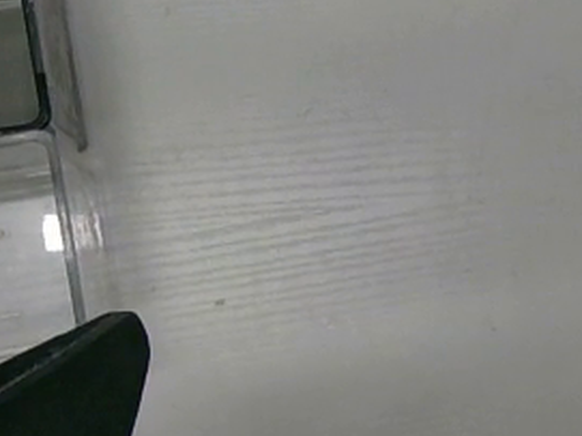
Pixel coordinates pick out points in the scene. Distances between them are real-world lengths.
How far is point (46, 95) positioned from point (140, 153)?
6.6 centimetres

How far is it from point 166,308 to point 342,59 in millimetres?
127

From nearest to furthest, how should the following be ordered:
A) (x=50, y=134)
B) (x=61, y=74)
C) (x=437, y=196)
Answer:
(x=50, y=134) < (x=61, y=74) < (x=437, y=196)

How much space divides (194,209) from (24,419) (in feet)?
0.805

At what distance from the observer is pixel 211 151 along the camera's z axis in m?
0.359

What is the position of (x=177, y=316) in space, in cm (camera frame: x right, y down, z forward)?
(-4.5, 4.0, 35.1)

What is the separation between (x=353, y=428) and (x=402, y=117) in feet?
0.433

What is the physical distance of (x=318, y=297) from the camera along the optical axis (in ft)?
1.148

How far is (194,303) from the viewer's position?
352 millimetres

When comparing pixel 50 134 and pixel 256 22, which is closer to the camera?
pixel 50 134

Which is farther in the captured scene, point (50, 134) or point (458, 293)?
point (458, 293)

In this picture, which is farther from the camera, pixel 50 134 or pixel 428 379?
pixel 428 379

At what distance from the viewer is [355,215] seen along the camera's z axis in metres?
0.353

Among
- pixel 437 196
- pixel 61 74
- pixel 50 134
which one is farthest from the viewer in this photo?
pixel 437 196

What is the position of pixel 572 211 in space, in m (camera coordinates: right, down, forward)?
(0.121, -0.003, 0.350)

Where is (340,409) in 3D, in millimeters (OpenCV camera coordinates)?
(21, 78, 344)

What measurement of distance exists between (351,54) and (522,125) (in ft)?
0.262

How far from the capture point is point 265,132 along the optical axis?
0.359m

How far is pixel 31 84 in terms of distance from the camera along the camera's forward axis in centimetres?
36.0

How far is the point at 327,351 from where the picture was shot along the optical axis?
13.67 inches

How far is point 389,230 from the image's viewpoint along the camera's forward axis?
1.154 feet

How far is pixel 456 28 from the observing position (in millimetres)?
361

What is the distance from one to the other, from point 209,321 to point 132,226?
1.96 inches
